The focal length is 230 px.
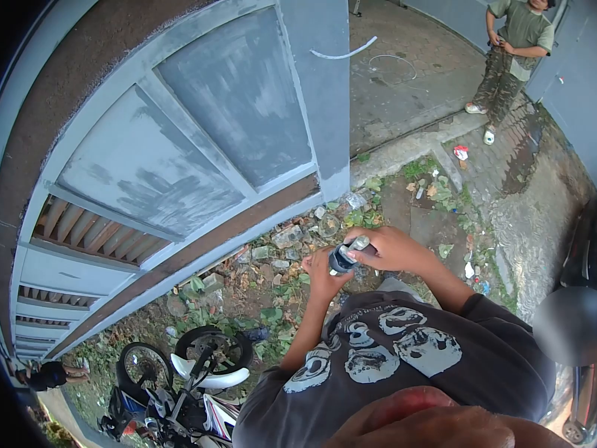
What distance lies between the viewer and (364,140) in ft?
5.42

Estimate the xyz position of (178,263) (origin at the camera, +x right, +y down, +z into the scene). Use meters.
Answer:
(-0.799, 0.260, 1.358)

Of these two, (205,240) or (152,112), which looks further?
(205,240)

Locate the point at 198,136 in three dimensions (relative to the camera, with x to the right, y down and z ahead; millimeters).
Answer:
(-317, -266, 628)

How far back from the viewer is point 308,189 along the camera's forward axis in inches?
51.97

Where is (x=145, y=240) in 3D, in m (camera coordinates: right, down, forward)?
(-0.785, 0.082, 0.982)

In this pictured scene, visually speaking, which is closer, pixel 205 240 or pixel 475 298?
pixel 475 298

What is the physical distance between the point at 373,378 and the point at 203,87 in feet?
2.33

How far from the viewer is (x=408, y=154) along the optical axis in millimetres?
1554

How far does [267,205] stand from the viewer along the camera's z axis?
1.28 metres

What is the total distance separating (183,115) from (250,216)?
80.9cm

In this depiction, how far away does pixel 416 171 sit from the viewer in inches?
61.12

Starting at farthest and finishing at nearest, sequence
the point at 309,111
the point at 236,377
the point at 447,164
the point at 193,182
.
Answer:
1. the point at 447,164
2. the point at 236,377
3. the point at 193,182
4. the point at 309,111

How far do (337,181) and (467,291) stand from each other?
104.2 centimetres

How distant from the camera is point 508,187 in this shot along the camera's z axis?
4.468 ft

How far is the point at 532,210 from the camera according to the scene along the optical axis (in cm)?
126.9

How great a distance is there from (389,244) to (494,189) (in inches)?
71.95

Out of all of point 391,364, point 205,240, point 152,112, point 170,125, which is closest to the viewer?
point 391,364

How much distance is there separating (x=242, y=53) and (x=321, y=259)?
0.57m

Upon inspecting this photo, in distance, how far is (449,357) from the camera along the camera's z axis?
19.1 cm

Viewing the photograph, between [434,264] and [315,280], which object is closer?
[434,264]

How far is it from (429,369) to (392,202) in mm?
1485

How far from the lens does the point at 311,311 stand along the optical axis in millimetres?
531
